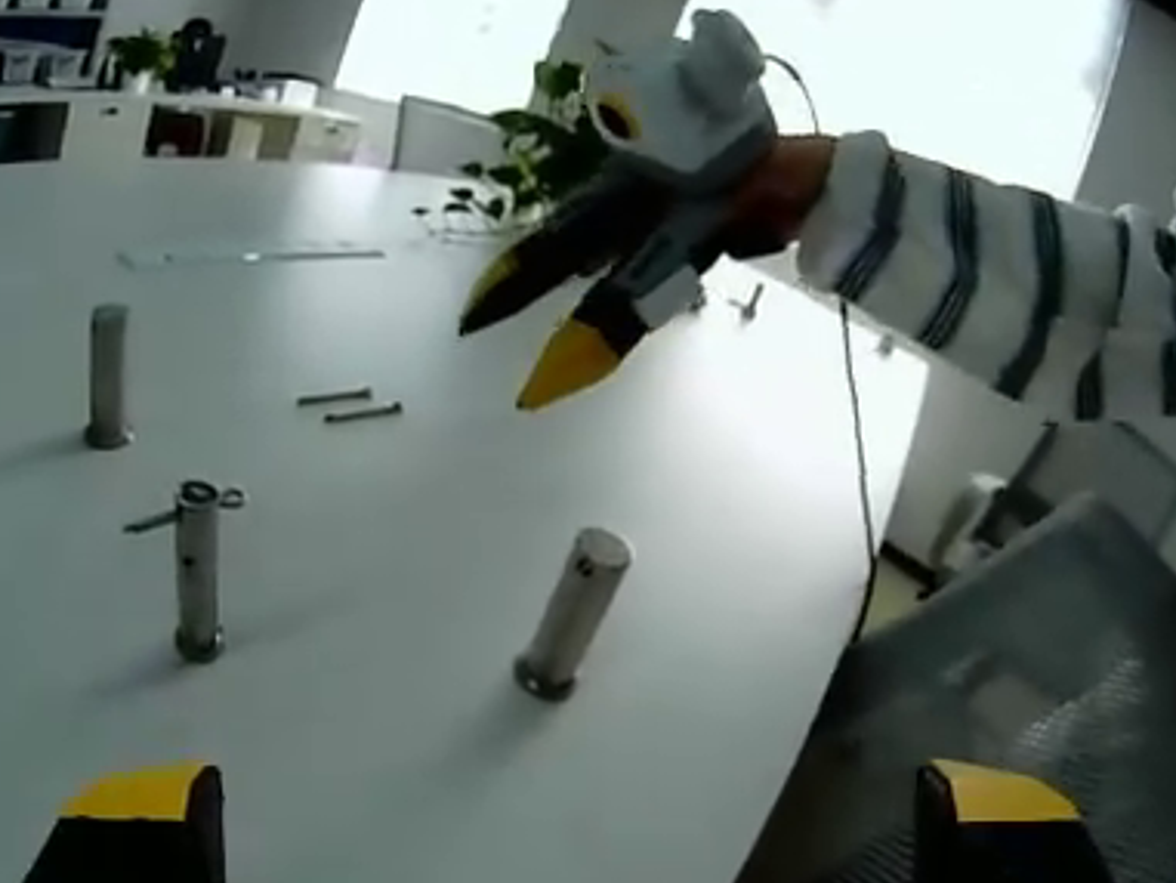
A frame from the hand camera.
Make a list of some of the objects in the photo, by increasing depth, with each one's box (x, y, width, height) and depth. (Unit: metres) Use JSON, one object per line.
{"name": "metal cylindrical pin", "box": [176, 482, 49, 182], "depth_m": 0.188}
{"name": "metal cylindrical pin", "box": [512, 528, 121, 173], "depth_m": 0.206}
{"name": "metal cylindrical pin", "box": [83, 303, 50, 148], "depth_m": 0.254}
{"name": "green potted plant", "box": [441, 62, 170, 166], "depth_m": 0.874}
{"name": "green potted plant", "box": [108, 28, 68, 65], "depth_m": 2.063}

